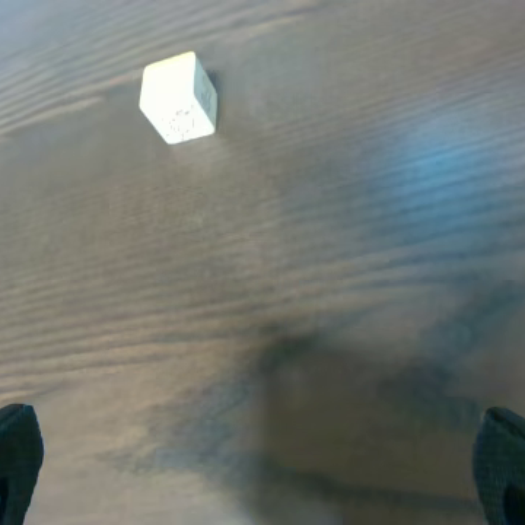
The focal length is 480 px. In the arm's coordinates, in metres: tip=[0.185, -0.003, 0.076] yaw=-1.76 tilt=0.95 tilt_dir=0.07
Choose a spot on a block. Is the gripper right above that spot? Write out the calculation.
Block: pixel (180, 94)
Going straight down, the gripper lands at: (330, 458)
Offset right in the image ≈ -0.059 m
Offset up in the image ≈ 0.164 m
Image right, in the arm's axes = (cos(yaw), sin(yaw)) = (cos(-1.76), sin(-1.76)) = (-0.188, -0.982)
Image up, in the arm's axes = (-sin(yaw), cos(yaw)) = (0.982, -0.188)
Move = offset right × image right + offset up × image up = -0.059 × (-0.188, -0.982) + 0.164 × (0.982, -0.188) = (0.172, 0.027) m
Goal = tip + move = (0.185, -0.003) + (0.172, 0.027) = (0.357, 0.024) m
Length of the move = √(0.172² + 0.027²) = 0.174 m
Lined up (within 0.02 m)? 0.174 ≥ 0.02, so no
